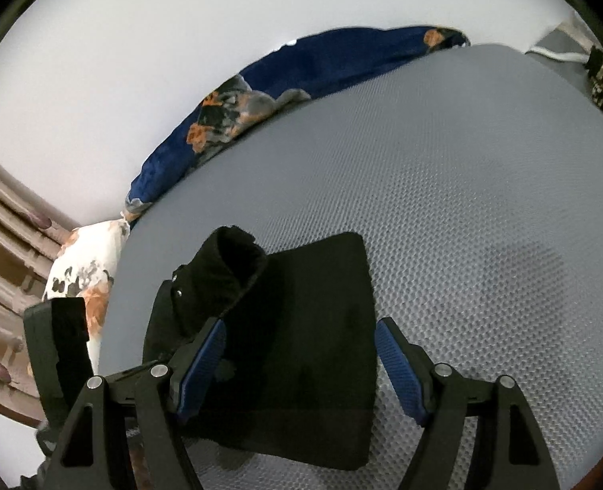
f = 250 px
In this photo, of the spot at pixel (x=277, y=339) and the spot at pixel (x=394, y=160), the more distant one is the spot at pixel (x=394, y=160).
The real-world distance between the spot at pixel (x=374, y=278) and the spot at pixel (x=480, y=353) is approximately 11.0 cm.
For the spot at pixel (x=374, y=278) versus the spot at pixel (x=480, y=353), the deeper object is the spot at pixel (x=374, y=278).
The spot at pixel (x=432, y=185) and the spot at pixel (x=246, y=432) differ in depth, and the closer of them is the spot at pixel (x=246, y=432).
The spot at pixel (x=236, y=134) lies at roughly 48.1 cm from the camera.
